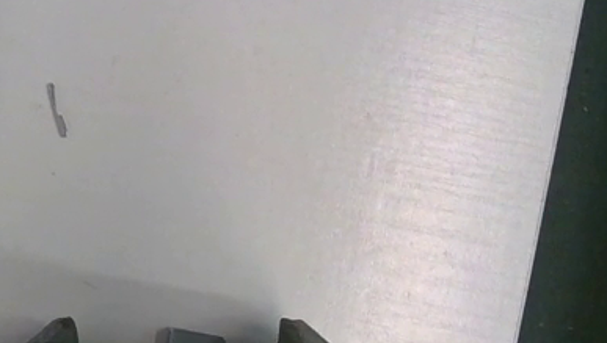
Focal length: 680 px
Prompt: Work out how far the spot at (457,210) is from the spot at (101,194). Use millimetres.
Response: ~82 mm

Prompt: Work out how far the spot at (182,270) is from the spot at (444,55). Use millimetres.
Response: ~78 mm

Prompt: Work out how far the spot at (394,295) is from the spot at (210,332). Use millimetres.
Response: ~43 mm

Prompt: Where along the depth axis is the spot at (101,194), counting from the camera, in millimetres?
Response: Somewhere near 148 mm.

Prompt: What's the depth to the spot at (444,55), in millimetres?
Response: The spot at (444,55) sits about 167 mm away.

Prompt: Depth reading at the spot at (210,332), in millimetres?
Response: The spot at (210,332) sits about 150 mm away.

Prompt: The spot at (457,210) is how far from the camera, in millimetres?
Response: Maybe 165 mm.

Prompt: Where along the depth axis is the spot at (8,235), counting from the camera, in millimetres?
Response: Around 143 mm.

